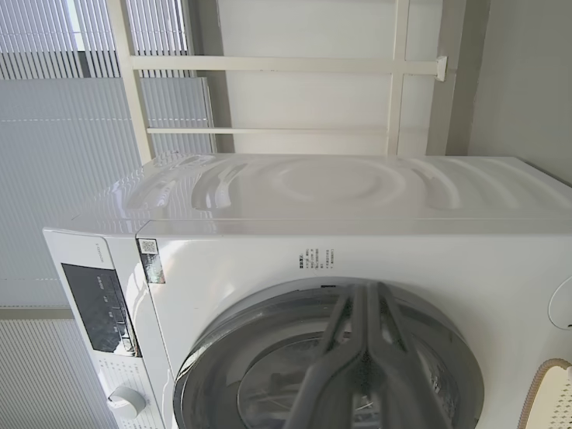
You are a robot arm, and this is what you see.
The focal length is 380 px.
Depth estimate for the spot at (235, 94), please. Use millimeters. 1208 millimetres
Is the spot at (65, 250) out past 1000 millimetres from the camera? no
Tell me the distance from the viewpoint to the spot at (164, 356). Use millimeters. 541 millimetres
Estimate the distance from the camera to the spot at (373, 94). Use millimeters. 1173 millimetres
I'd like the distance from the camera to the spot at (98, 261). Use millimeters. 508 millimetres
